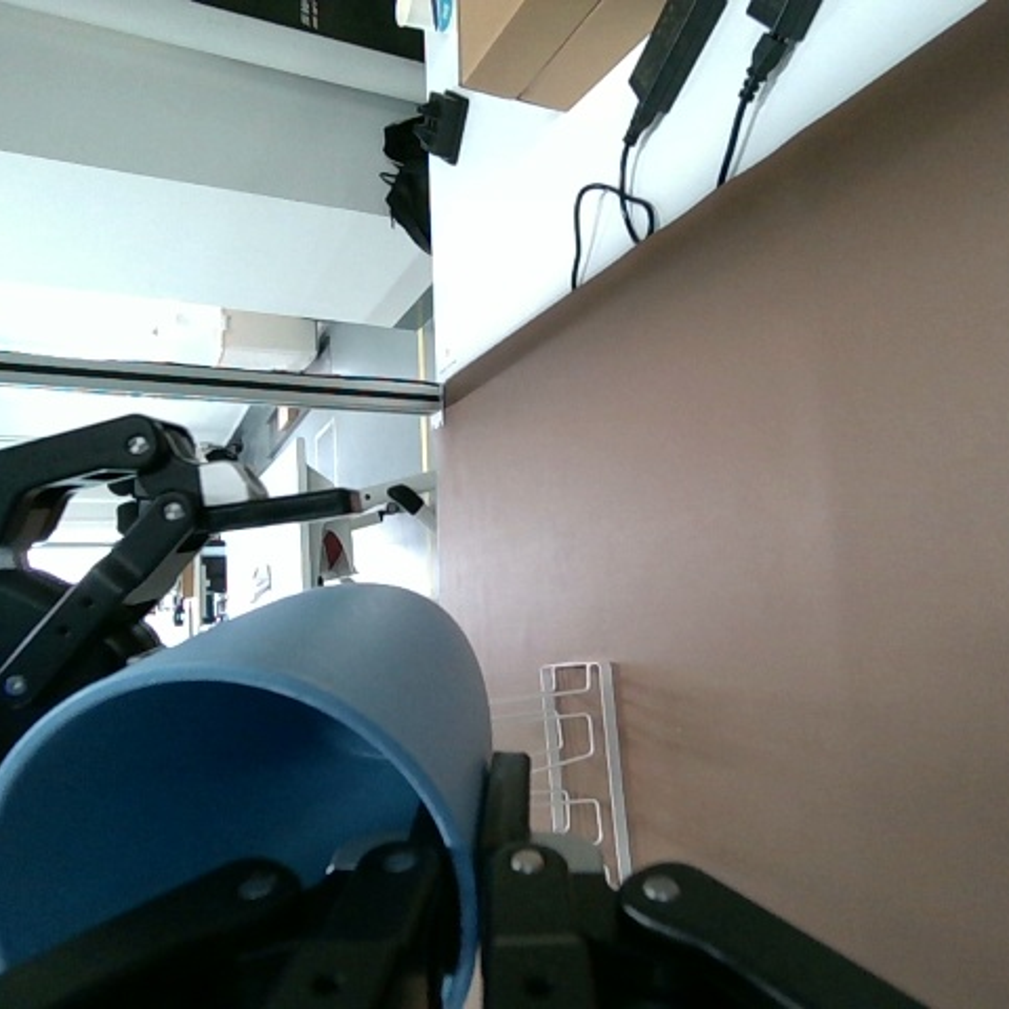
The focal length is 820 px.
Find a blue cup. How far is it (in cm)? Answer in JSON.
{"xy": [286, 736], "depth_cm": 20.4}
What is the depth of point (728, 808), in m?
0.682
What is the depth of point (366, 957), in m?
0.091
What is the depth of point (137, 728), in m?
0.158
